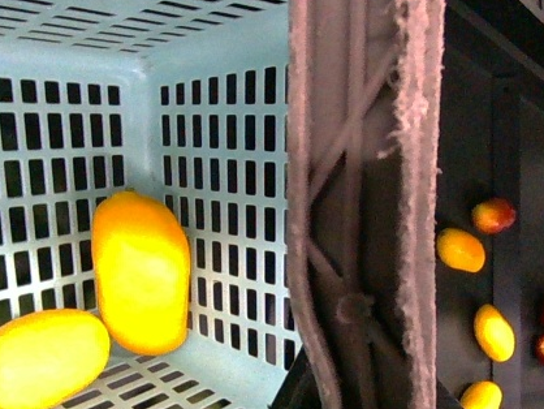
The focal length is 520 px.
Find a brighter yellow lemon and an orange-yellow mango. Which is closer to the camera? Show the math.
Brighter yellow lemon: at (31, 364), depth ≈ 27.5 cm
Orange-yellow mango: at (141, 268), depth ≈ 30.4 cm
Depths: 27.5 < 30.4
Closer to the camera: brighter yellow lemon
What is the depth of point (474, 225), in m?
0.96
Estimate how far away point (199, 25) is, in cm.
26.5
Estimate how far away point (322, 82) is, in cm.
7.4
